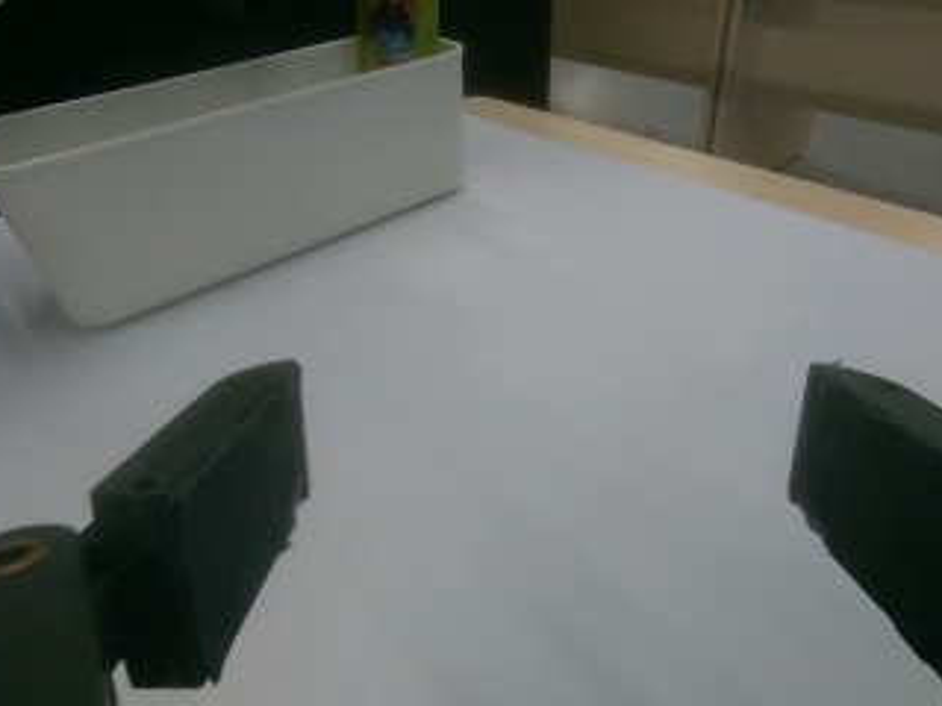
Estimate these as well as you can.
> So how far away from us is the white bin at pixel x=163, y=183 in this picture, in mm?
Roughly 325 millimeters
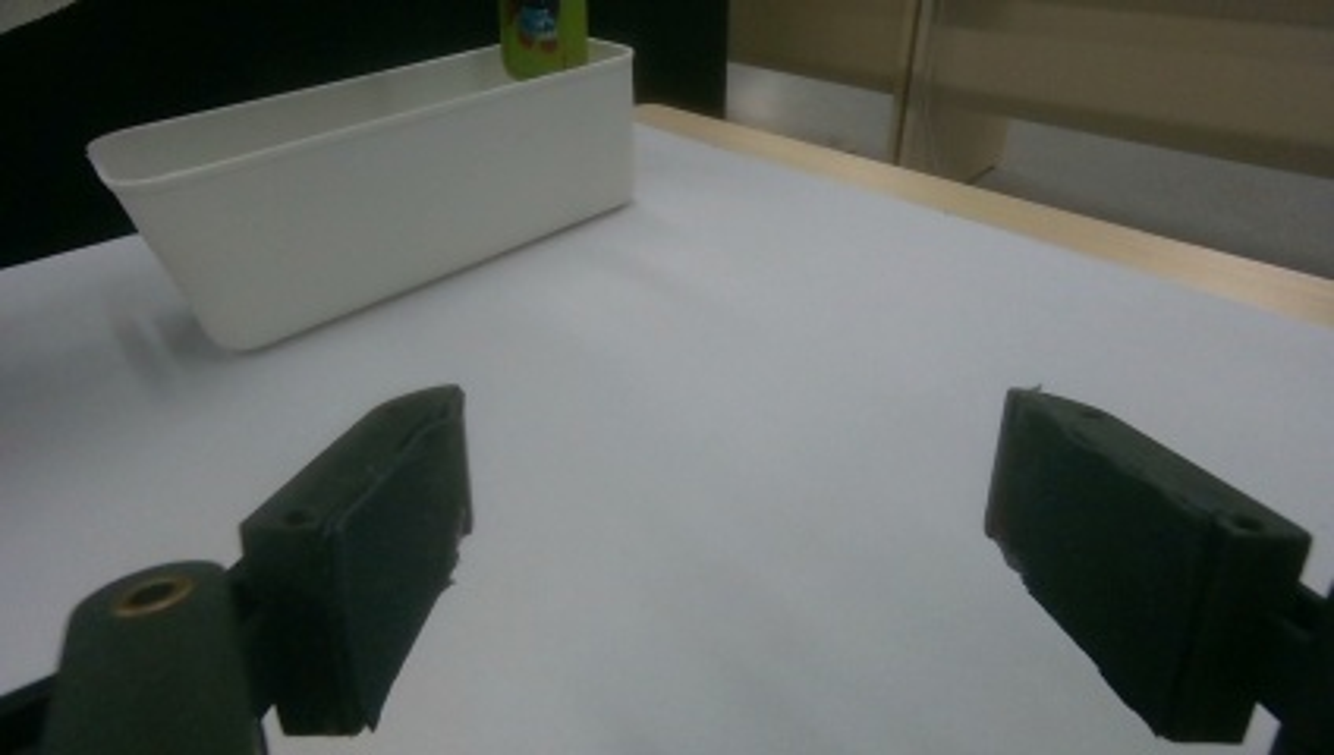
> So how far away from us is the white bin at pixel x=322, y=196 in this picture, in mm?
Roughly 327 millimeters
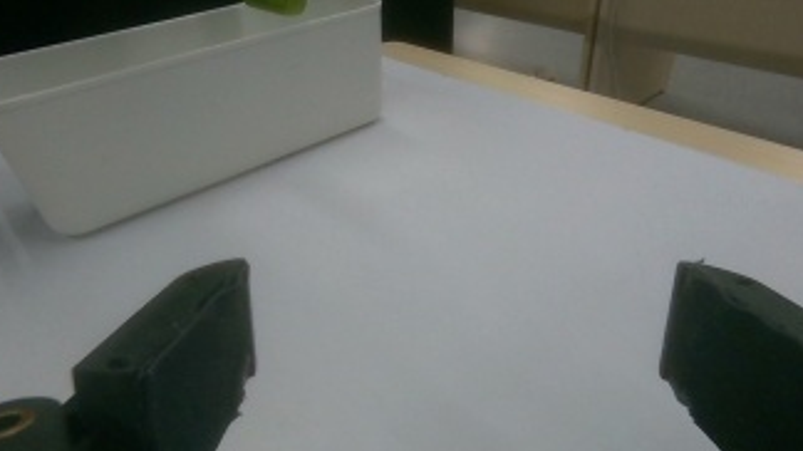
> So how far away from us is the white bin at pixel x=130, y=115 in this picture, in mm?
Roughly 326 millimeters
